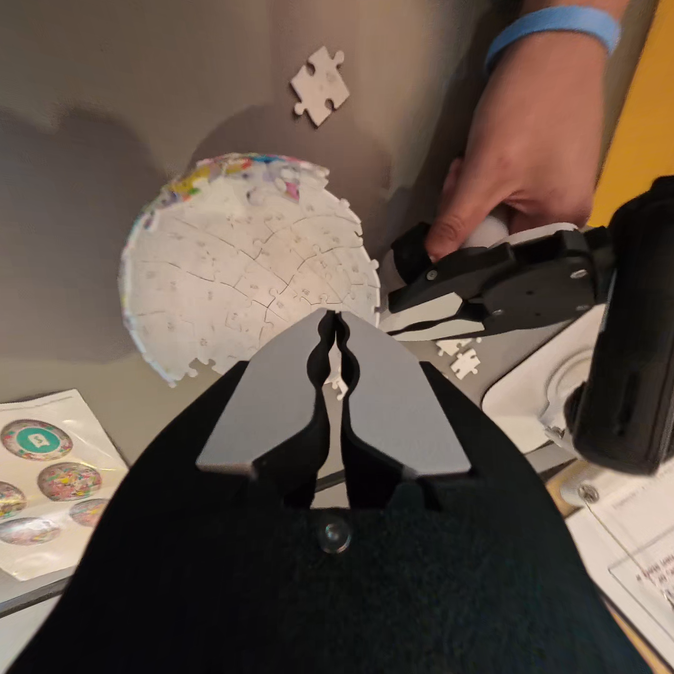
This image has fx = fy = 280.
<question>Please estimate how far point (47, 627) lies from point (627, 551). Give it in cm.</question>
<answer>31.9</answer>
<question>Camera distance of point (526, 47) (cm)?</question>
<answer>13.8</answer>
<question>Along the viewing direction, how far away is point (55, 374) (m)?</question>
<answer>0.208</answer>
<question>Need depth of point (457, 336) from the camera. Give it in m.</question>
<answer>0.210</answer>
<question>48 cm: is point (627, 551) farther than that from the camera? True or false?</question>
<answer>false</answer>
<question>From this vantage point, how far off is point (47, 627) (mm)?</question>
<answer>42</answer>
